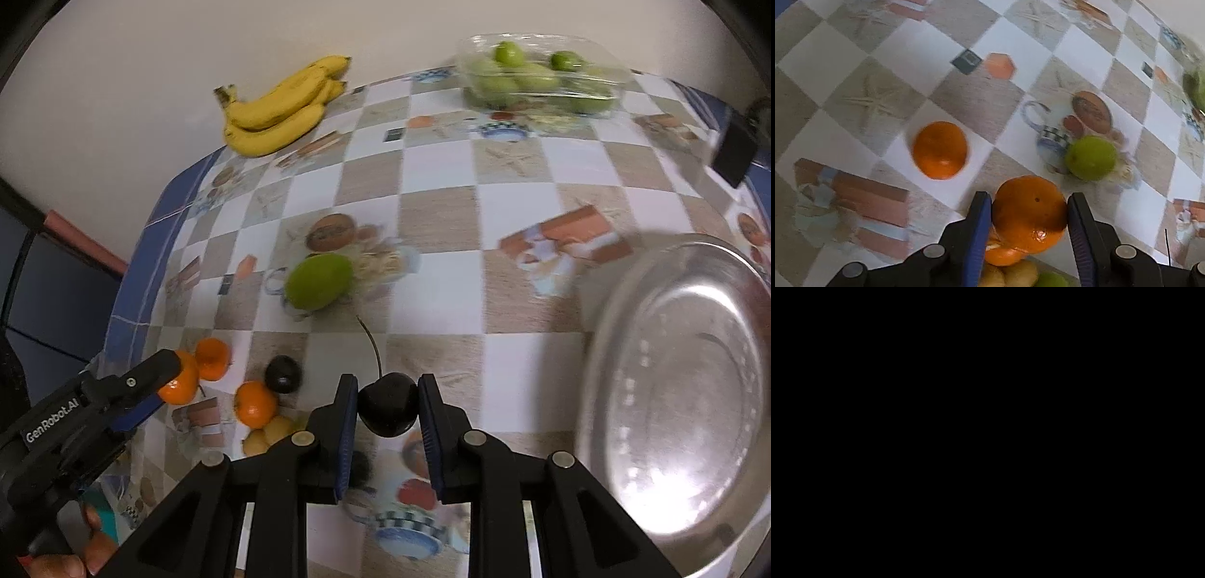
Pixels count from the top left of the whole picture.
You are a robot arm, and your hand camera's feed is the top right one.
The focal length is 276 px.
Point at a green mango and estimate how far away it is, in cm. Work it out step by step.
Location: (1090, 157)
Edges: (1080, 179), (1101, 138)
Size in the image = √((1101 - 1080)² + (179 - 138)²) = 46 px
True size ≈ 3.8 cm
Distance from the camera = focal length × true size / size in the image = 276 × 3.8 / 46 = 22.8 cm
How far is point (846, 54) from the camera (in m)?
0.190
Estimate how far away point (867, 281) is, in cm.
6.0
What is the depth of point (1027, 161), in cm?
22.6
